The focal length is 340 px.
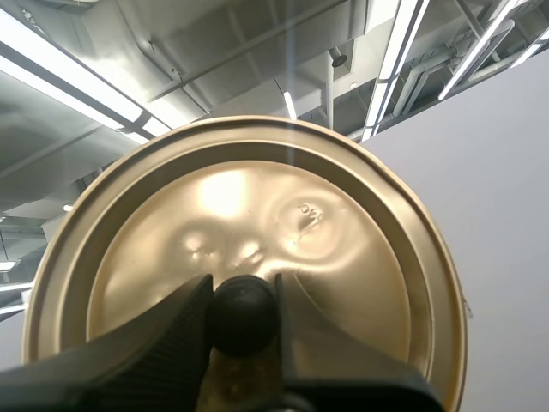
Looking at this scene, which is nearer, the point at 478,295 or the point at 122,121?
the point at 478,295

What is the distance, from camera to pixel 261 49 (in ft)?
6.589

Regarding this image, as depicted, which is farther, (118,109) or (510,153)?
(118,109)

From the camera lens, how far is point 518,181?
46.4 cm

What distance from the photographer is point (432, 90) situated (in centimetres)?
341.2

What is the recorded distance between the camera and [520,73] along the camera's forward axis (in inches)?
20.38

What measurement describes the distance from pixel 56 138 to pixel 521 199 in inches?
95.21

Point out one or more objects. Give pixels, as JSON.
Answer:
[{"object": "knob", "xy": [242, 313]}, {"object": "dented gold lid", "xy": [258, 207]}]

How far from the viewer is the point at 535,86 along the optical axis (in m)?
0.503

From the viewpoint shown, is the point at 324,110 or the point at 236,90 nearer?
the point at 236,90

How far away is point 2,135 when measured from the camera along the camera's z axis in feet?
6.247

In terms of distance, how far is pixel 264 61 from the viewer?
6.936 ft

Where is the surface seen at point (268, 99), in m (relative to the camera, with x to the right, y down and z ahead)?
(-0.089, -0.795, 2.521)

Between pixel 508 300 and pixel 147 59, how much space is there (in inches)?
76.59

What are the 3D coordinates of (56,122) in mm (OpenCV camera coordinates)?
(-1331, -492, 1957)

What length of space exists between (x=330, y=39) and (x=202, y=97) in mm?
911

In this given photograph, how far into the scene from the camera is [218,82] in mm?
2142

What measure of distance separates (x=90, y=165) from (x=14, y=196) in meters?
0.629
